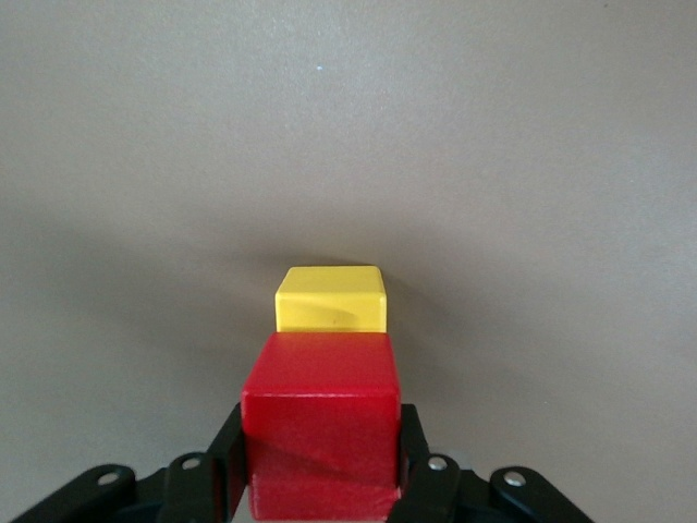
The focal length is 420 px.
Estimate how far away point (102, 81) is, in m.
0.21
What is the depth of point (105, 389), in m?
0.25
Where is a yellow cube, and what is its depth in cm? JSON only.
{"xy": [330, 299], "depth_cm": 18.9}
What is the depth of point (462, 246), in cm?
23.1
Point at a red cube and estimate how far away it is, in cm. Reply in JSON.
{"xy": [321, 418], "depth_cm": 13.3}
